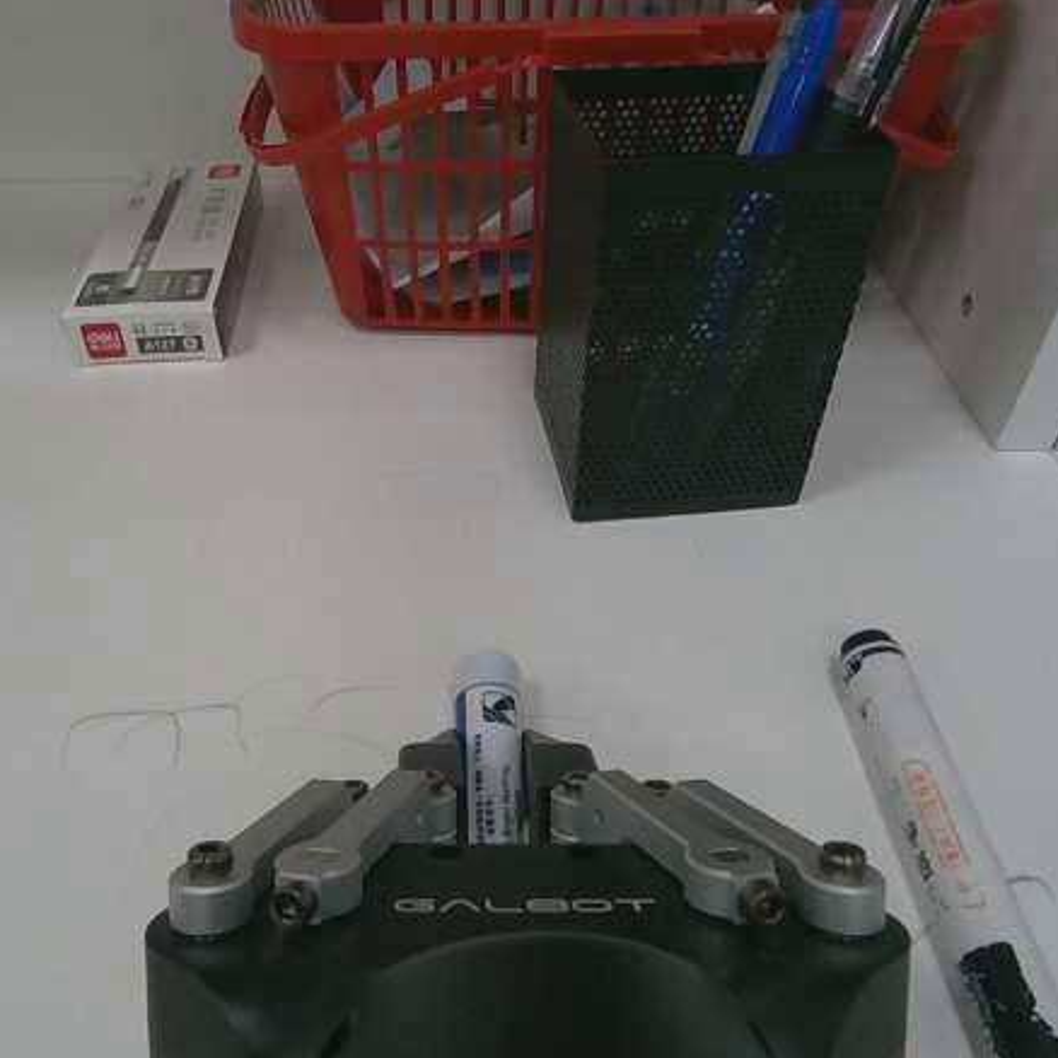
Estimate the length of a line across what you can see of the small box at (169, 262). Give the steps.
Actual size ≈ 6.3 cm
Endpoints: (88, 262), (247, 262)
Apparent size = 247 - 88 = 159 px
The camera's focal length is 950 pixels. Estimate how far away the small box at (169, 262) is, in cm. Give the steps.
Depth = focal length · actual size / apparent size = 950 · 6.3 / 159 = 37.6 cm
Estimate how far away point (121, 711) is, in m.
0.24
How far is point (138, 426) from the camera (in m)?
0.33
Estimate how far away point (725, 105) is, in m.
0.28
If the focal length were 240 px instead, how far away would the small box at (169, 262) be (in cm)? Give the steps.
Depth = focal length · actual size / apparent size = 240 · 6.3 / 159 = 9.5 cm
